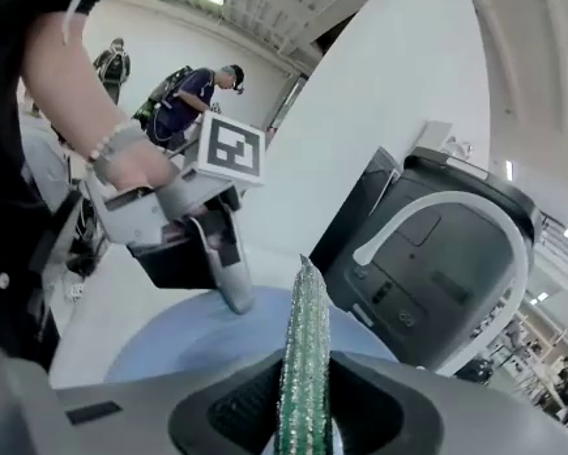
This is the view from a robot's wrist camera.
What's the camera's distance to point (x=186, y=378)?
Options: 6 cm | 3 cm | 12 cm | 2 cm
6 cm

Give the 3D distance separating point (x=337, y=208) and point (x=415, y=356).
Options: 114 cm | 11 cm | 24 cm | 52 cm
52 cm

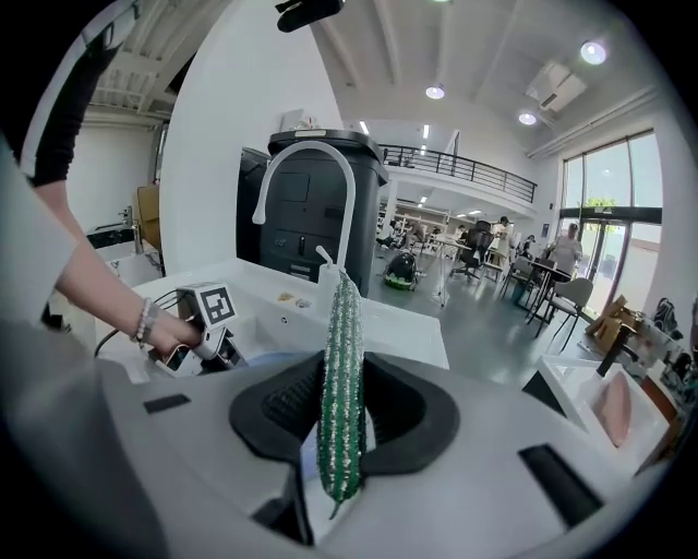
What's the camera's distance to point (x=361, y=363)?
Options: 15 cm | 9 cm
9 cm

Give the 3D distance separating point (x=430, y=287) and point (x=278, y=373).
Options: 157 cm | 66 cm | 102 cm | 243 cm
243 cm

